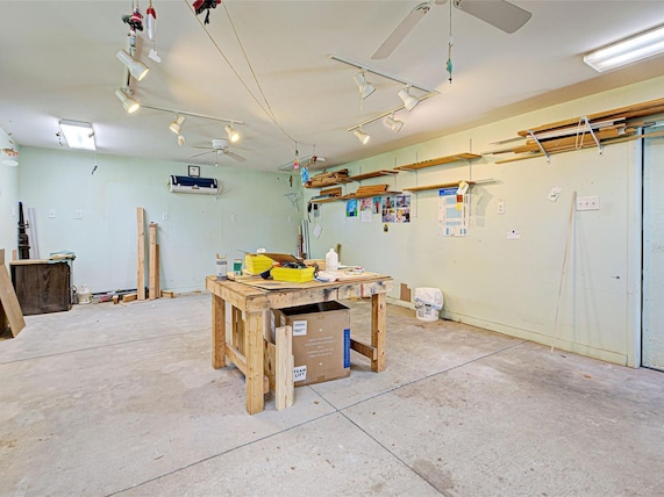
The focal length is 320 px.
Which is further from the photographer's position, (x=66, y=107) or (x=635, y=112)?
(x=66, y=107)

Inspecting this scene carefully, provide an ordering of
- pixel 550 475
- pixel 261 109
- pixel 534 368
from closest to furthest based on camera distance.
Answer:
1. pixel 550 475
2. pixel 534 368
3. pixel 261 109

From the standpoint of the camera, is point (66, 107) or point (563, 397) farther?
point (66, 107)

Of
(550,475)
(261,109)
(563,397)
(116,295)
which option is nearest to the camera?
(550,475)

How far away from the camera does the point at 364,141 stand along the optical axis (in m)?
3.83

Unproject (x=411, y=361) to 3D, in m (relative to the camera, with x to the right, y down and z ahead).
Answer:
(0.70, 1.01, 2.86)

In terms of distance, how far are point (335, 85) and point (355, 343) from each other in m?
2.25

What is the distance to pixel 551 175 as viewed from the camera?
10.8 ft

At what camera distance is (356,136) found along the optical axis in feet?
13.8

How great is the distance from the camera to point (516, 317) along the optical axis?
3.61 m

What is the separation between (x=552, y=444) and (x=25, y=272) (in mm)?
5827

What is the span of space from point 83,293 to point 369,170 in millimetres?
5050

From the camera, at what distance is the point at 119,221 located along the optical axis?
17.7 feet

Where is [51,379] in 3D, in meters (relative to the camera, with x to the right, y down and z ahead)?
(-2.18, 1.02, 2.40)

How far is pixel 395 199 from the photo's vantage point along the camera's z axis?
501 cm

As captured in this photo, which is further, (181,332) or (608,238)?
(181,332)

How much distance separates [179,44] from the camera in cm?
211

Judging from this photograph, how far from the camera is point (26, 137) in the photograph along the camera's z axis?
4251mm

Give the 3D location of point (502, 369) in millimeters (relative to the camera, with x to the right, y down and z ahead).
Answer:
(1426, 1018, 2728)

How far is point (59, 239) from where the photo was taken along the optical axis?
4.95 metres

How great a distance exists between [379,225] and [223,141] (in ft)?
8.93

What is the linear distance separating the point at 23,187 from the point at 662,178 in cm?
767
